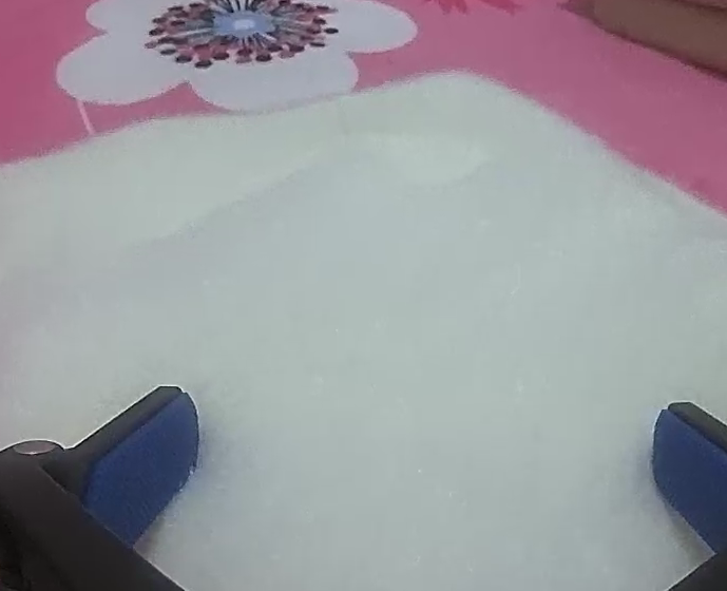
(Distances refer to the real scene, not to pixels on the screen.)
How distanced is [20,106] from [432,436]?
1.143ft

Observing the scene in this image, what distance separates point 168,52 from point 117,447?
387mm

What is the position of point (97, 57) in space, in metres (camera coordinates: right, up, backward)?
(-0.163, 0.140, -0.444)

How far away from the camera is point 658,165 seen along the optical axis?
363mm

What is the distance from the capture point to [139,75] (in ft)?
1.398

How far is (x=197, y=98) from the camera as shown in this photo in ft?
1.334

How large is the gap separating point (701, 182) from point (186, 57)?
297mm

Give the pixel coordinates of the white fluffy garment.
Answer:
(424,291)

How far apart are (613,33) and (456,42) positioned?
137mm

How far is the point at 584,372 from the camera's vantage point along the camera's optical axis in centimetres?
14.8

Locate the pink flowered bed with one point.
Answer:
(530, 81)

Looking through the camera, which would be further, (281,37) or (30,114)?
(281,37)

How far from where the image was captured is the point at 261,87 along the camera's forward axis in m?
0.420

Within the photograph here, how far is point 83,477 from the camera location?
103 mm

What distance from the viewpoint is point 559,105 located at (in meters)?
0.418

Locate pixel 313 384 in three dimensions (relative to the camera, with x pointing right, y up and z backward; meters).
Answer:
(-0.009, -0.017, -0.149)

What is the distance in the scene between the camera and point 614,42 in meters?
0.517
